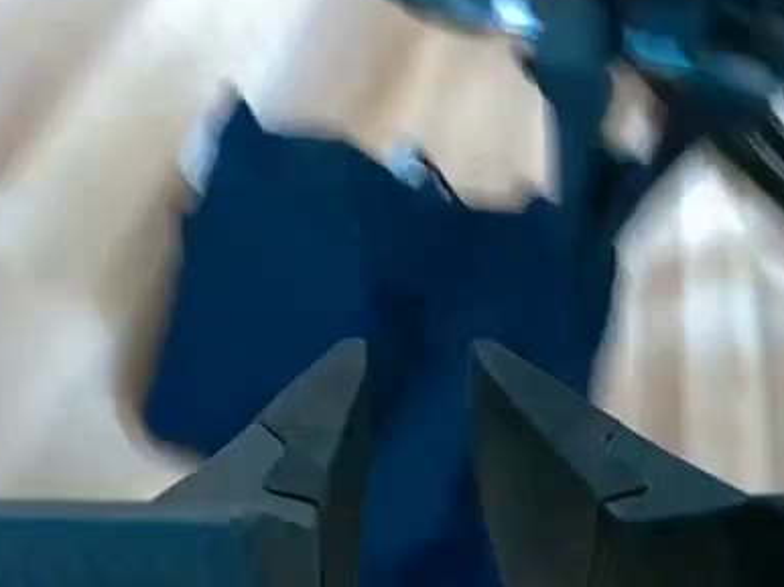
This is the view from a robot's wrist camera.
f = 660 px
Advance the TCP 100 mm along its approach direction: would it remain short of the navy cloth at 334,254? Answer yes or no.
yes

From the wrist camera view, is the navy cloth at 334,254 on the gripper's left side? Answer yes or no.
yes

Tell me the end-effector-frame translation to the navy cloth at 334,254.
left: 23 mm / down: 33 mm / forward: 153 mm

